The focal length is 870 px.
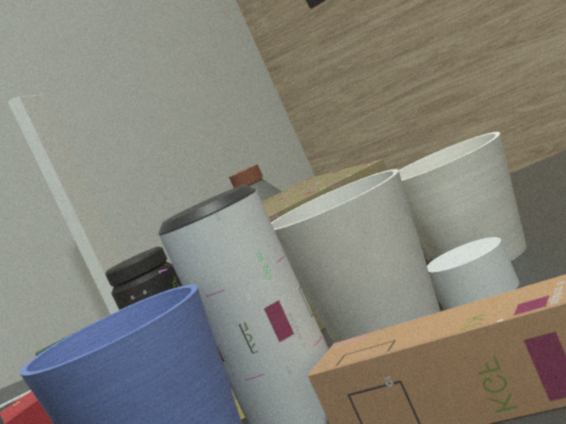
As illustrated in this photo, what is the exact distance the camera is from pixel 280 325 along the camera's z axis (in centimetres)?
41.5

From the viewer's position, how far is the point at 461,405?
0.377 metres

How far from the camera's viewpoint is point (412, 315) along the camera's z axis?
1.573ft

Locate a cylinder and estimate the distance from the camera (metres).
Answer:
(472, 272), 0.531 metres

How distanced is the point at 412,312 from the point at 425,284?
0.020 metres

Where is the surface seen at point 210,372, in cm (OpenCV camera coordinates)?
(-3.1, 6.8, 36.9)

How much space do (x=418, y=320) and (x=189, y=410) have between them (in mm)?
119

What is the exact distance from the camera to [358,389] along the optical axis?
1.296 feet

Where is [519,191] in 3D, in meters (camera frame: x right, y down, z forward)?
(0.224, -0.020, 0.825)

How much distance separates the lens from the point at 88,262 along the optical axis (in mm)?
2675

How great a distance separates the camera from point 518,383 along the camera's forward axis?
364mm

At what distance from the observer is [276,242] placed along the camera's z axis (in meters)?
0.427

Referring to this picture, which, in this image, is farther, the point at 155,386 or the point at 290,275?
the point at 290,275

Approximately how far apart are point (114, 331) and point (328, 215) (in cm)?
12.6

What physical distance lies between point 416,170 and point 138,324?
312mm

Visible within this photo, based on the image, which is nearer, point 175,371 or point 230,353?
point 175,371

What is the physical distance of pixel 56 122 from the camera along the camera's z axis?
2810mm

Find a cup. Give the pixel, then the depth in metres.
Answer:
[464, 197], 0.590 metres
